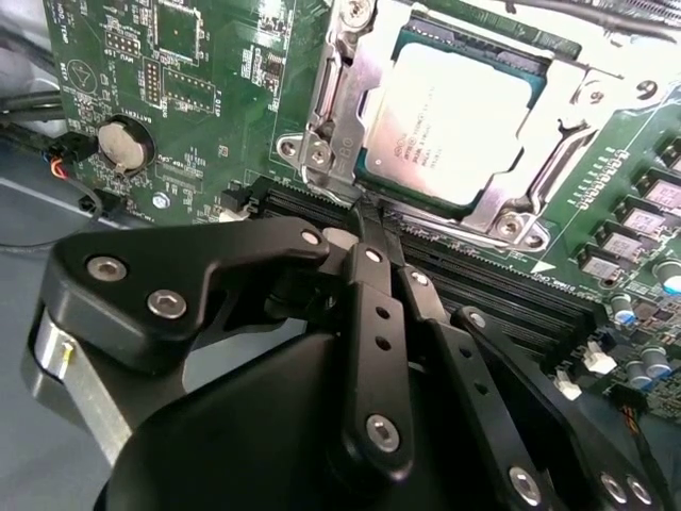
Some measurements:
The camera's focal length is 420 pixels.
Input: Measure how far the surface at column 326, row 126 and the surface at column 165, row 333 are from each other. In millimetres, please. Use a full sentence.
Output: The distance from the surface at column 326, row 126 to the surface at column 165, row 333 is 95 mm.
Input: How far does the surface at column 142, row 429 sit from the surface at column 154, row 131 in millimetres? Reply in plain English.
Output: Straight-line distance, the surface at column 154, row 131 to the surface at column 142, row 429: 138 mm.
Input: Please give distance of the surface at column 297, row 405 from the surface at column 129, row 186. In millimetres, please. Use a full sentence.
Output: As the crow flies, the surface at column 297, row 405 to the surface at column 129, row 186 is 155 mm.
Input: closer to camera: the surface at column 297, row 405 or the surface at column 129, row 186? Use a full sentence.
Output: Between the surface at column 297, row 405 and the surface at column 129, row 186, the lens is nearest to the surface at column 297, row 405.
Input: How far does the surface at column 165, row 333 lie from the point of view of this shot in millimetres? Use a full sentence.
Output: Along the camera's viewing axis, the surface at column 165, row 333 is 66 mm out.
